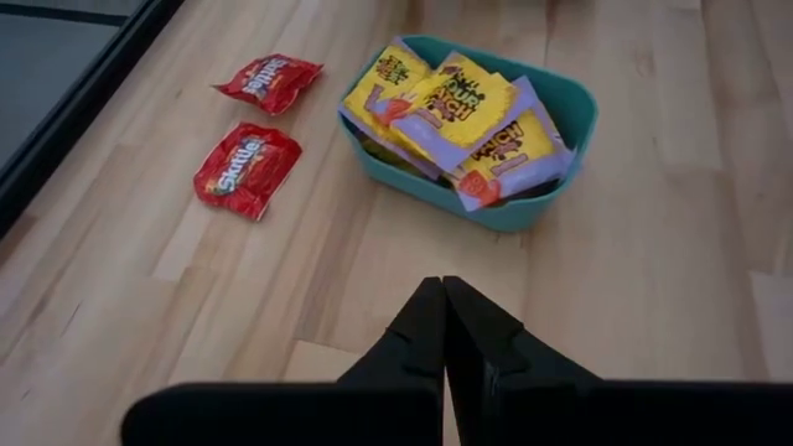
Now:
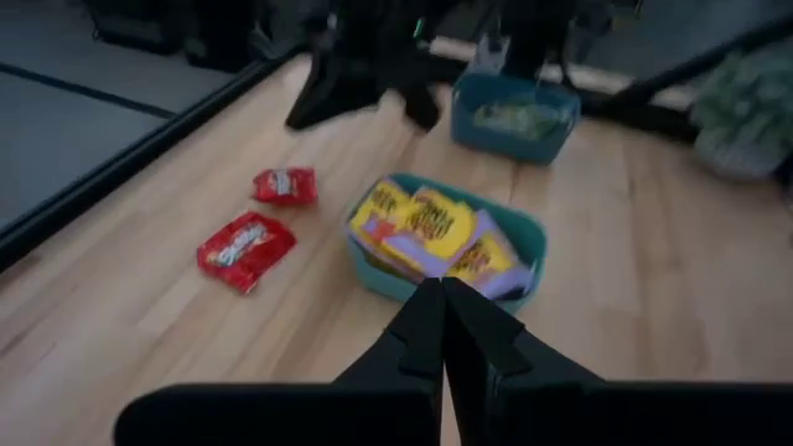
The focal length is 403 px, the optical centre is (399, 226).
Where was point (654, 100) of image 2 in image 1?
out of view
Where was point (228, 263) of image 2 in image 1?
[230, 189]
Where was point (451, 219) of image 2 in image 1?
[482, 94]
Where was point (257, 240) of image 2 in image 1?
[256, 157]
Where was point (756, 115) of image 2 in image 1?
out of view
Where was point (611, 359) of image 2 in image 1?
[688, 228]
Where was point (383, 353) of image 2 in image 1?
on the gripper
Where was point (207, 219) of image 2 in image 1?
[196, 142]
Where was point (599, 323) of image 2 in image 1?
[670, 187]
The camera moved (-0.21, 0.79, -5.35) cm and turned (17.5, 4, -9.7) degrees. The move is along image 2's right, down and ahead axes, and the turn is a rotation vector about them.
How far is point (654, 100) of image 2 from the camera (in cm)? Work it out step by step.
Same point in image 1: out of view, so can't triangulate
Depth by eye ≈ 60.6 cm
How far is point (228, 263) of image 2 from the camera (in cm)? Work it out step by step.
Same point in image 1: (230, 189)
Lens distortion: small
Without the rotation = (230, 189) rotated by (-17.5, -4, 9.7) degrees = (193, 282)
Disparity in x = 193 - 228 = -35 px
Pixels from centre = 193 - 399 = -206 px
Depth = (focal length · move right - pixels from centre · move ahead) / disparity = (403 · (-0.21) - (-206) · (-5.35)) / (-35) = (-84.63 - 1102.1) / (-35) = -1186.73 / (-35) = 33.9 cm
